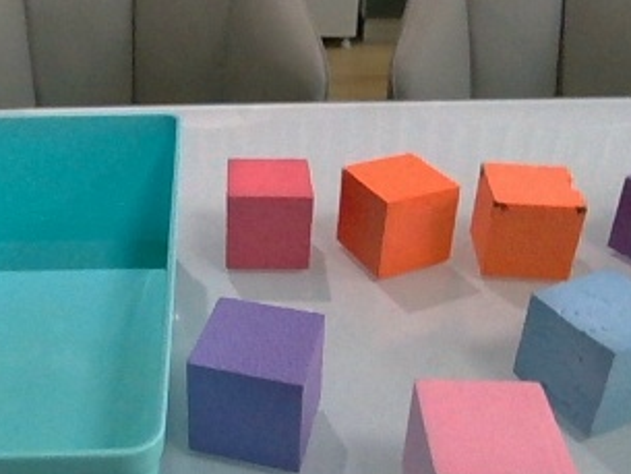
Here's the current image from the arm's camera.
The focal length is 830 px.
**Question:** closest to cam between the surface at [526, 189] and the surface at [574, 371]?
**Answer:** the surface at [574, 371]

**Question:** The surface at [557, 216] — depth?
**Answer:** approximately 568 mm

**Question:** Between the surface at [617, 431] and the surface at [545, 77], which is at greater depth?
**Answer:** the surface at [545, 77]

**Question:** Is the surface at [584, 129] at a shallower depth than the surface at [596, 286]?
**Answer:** no

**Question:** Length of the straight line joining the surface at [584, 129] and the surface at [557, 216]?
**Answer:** approximately 310 mm

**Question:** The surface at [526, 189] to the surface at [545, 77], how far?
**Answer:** approximately 555 mm

